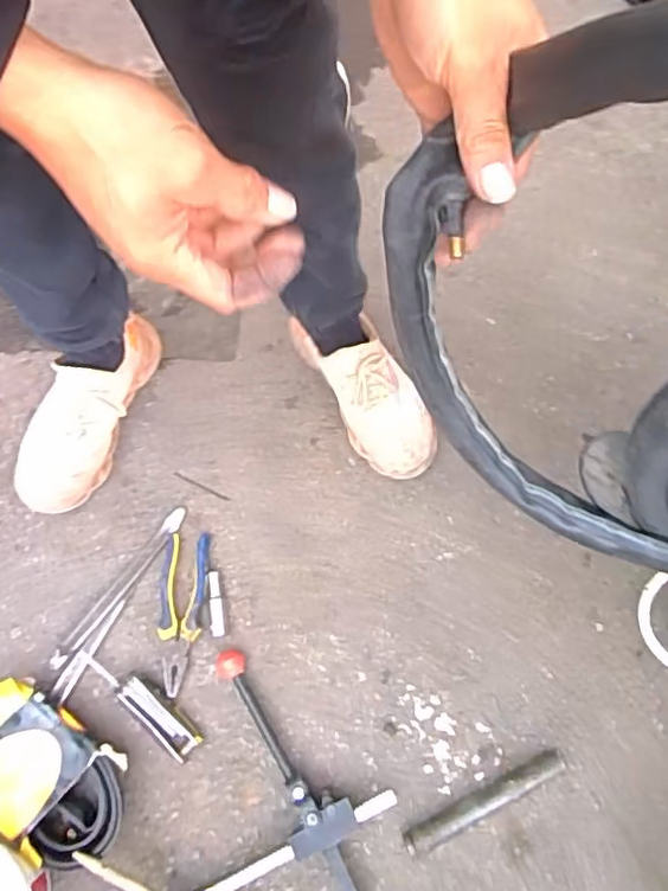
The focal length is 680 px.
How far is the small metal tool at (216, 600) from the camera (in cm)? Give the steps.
Edges: (213, 570), (218, 638)
Physical span across the view ≈ 8.4 cm
Apparent span = sqrt((218 - 213)^2 + (638 - 570)^2) = 68 px
Distance from the camera = focal length * physical span / apparent span = 680 * 8.4 / 68 = 84.0 cm
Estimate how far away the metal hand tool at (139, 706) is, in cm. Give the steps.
Edges: (85, 654), (186, 760)
Physical span across the view ≈ 17.0 cm
Apparent span = sqrt((186 - 85)^2 + (760 - 654)^2) = 146 px
Distance from the camera = focal length * physical span / apparent span = 680 * 17.0 / 146 = 79.2 cm
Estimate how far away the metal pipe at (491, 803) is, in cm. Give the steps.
Edges: (406, 846), (563, 755)
Physical span across the view ≈ 20.1 cm
Apparent span = sqrt((563 - 406)^2 + (846 - 755)^2) = 181 px
Distance from the camera = focal length * physical span / apparent span = 680 * 20.1 / 181 = 75.5 cm
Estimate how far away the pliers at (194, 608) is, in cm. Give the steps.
Edges: (210, 539), (165, 695)
Physical span across the view ≈ 19.8 cm
Apparent span = sqrt((210 - 165)^2 + (695 - 539)^2) = 162 px
Distance from the camera = focal length * physical span / apparent span = 680 * 19.8 / 162 = 83.1 cm
